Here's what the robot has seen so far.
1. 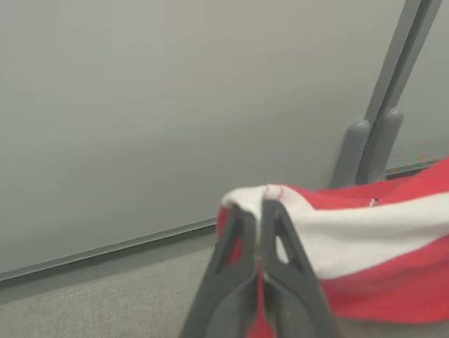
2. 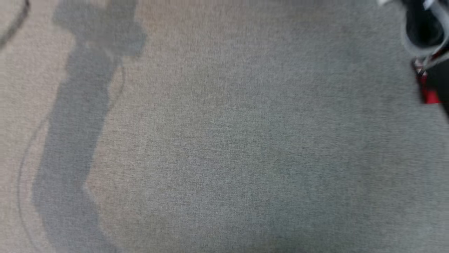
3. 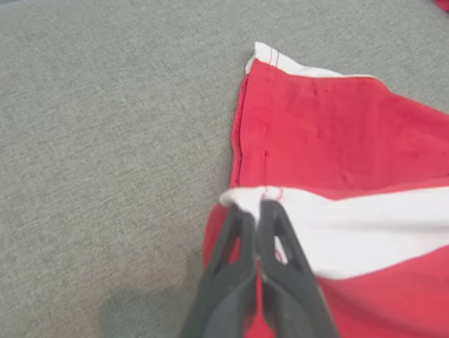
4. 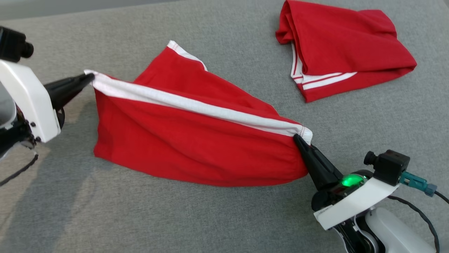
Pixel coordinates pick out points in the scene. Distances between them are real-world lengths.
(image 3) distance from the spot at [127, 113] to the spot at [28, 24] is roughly 3.3 inches
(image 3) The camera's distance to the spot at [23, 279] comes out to 7.2 inches.
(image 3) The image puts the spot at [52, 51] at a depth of 9.4 inches.
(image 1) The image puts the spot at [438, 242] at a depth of 5.5 inches.
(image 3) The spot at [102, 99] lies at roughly 9.0 inches from the camera.
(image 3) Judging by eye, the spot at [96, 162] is 8.3 inches from the camera.
